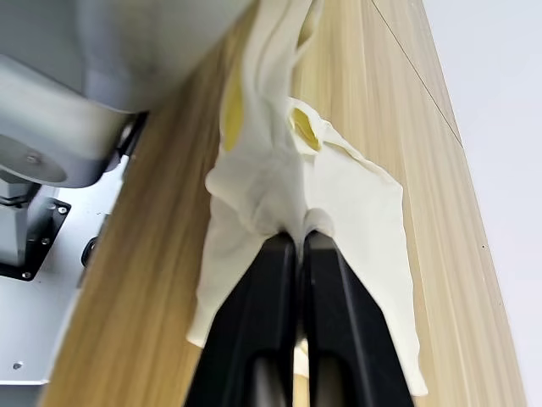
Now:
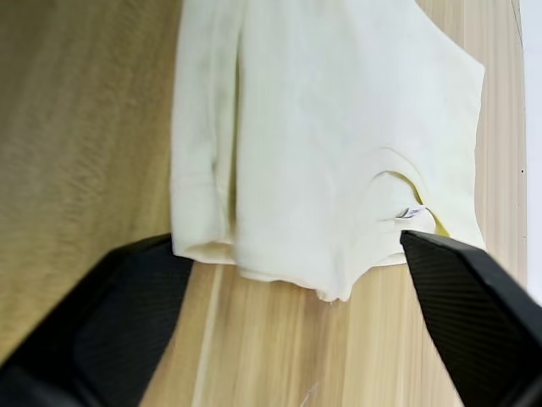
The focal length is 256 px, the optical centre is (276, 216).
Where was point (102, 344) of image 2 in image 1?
on the gripper
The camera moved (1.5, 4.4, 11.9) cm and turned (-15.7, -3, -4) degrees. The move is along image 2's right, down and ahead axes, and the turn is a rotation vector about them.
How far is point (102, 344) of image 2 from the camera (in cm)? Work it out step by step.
Same point in image 1: it moves with the camera, so can't triangulate
Depth by eye ≈ 5.6 cm
